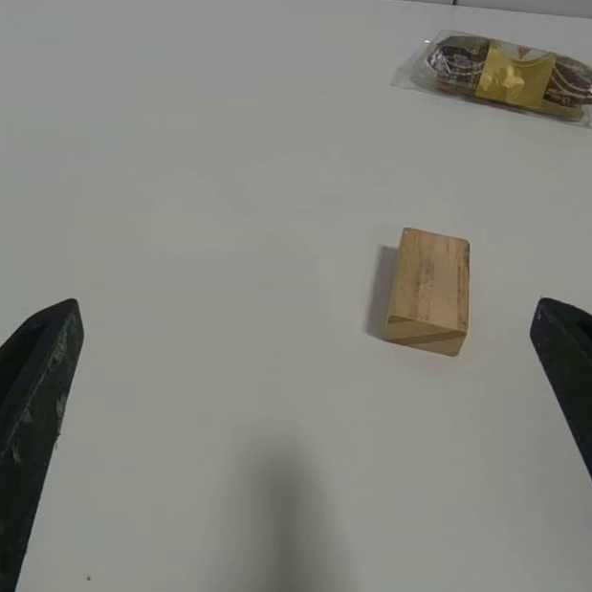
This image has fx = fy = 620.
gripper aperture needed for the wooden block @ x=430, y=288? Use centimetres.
3.5
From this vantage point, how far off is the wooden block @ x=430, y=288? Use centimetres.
29.0
